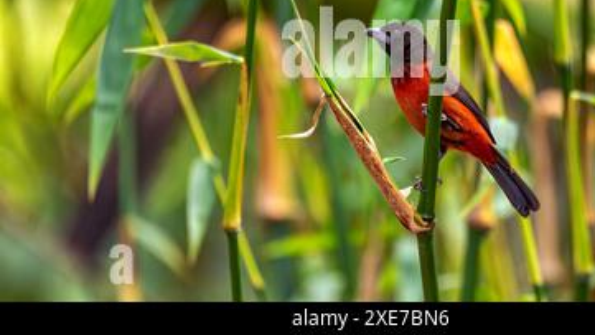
the crimson-backed tanager_width: 0.04 m.
the crimson-backed tanager longest dimension: 0.15 m.
the green leaf @ <114, 75> to the crimson-backed tanager @ <455, 109> straight line: 0.22 m.
